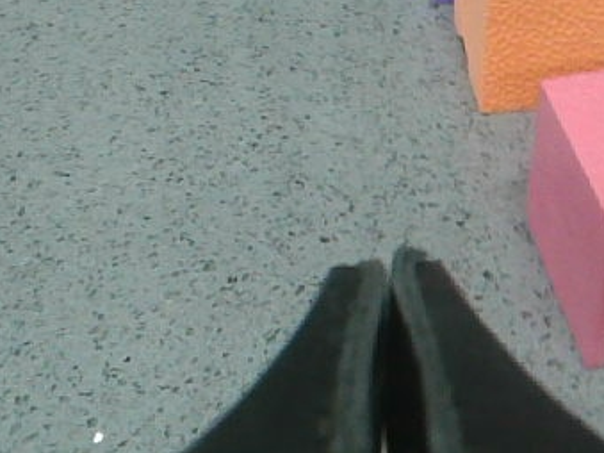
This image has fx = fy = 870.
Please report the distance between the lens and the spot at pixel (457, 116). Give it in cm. about 32.0 cm
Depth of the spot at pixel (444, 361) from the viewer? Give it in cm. about 9.1 cm
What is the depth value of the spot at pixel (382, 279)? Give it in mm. about 117 mm
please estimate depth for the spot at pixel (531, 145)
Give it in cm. about 30.6 cm
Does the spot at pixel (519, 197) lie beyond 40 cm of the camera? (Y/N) N
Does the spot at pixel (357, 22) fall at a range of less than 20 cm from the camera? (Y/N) N
